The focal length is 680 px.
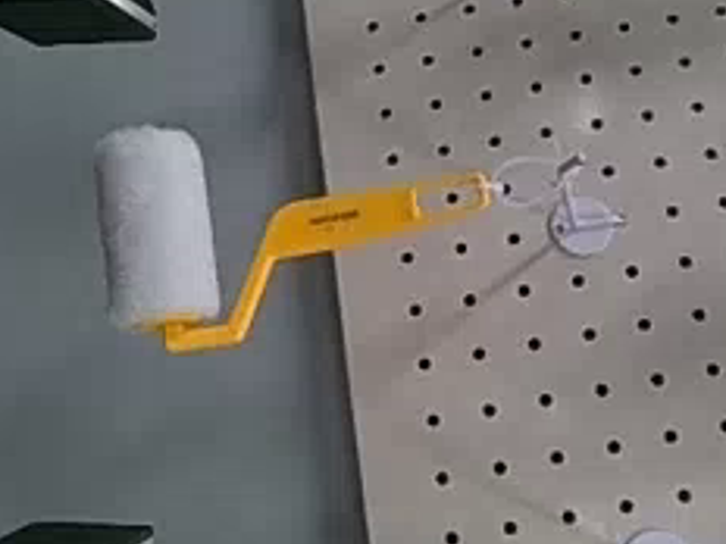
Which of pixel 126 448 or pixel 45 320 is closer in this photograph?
pixel 126 448

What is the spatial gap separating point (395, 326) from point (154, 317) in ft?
0.418

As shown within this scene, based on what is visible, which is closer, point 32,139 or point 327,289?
point 327,289

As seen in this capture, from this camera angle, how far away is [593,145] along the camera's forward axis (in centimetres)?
35.9

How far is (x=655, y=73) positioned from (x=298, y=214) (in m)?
0.222

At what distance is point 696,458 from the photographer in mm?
308

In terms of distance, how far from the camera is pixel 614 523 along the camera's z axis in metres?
0.309

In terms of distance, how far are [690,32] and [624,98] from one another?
58 mm

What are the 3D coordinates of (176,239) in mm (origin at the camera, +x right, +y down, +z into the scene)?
(-70, -13, 279)

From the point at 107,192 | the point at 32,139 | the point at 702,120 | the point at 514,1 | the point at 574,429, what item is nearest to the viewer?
the point at 107,192

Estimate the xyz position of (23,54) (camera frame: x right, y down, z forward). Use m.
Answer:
(-0.216, -0.142, 0.486)

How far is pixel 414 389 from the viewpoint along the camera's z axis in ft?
1.134

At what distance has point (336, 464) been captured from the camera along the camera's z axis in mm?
375

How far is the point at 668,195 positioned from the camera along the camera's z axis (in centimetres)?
34.4

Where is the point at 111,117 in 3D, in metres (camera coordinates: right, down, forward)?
(-0.155, -0.098, 0.460)

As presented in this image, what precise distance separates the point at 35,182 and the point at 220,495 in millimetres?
228

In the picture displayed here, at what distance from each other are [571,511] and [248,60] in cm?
33.3

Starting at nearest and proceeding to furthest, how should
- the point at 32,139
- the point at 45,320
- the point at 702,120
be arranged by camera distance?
the point at 702,120 → the point at 45,320 → the point at 32,139

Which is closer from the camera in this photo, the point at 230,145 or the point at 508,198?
the point at 508,198

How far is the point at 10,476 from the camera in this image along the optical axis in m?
0.411

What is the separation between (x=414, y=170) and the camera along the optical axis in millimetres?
377

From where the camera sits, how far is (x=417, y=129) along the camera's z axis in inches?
15.06

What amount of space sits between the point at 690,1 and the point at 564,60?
84 millimetres
